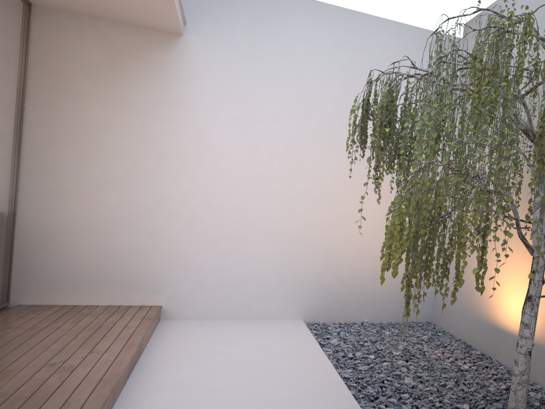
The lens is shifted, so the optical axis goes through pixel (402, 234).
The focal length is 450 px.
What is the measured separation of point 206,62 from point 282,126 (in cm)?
87

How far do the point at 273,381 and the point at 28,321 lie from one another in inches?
77.5

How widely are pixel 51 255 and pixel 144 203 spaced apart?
83 cm

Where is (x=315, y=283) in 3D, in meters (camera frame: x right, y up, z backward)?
(-0.85, -0.51, -4.64)

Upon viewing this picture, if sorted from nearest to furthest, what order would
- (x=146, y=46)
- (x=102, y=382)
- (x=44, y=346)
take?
(x=102, y=382) → (x=44, y=346) → (x=146, y=46)

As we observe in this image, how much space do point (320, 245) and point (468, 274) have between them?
1553 millimetres

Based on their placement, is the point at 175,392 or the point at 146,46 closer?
the point at 175,392

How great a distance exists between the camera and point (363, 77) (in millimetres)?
4658

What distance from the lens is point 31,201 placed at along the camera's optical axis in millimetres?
3722

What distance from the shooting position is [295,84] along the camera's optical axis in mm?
4416

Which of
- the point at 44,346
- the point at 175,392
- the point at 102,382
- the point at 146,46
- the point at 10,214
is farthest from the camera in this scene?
the point at 146,46

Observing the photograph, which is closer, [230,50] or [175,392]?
[175,392]

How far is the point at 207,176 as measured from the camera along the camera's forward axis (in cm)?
419

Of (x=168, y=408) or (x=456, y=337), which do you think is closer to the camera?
(x=168, y=408)

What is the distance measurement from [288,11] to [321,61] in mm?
545

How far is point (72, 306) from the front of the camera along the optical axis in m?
3.83

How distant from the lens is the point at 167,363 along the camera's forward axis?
10.1 ft

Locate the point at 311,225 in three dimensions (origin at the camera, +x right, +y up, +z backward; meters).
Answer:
(-0.90, 0.09, -4.58)

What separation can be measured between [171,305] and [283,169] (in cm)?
164

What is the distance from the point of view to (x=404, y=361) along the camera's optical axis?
146 inches

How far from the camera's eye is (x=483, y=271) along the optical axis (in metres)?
1.85

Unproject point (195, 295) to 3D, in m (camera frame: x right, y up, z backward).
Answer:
(-1.91, -0.58, -4.23)

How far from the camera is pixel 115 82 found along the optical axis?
12.7 ft
